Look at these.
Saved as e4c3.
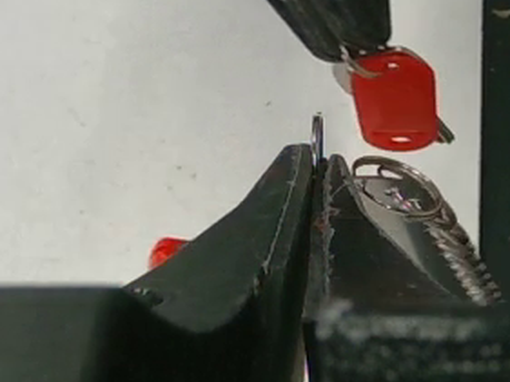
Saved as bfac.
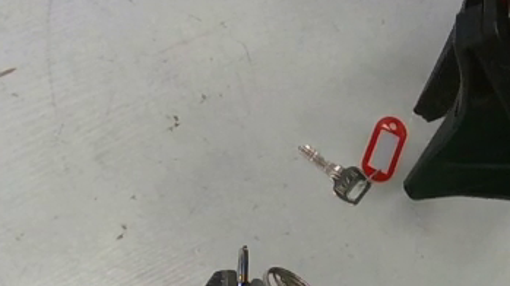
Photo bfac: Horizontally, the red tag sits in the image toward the right.
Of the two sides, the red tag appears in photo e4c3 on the right.
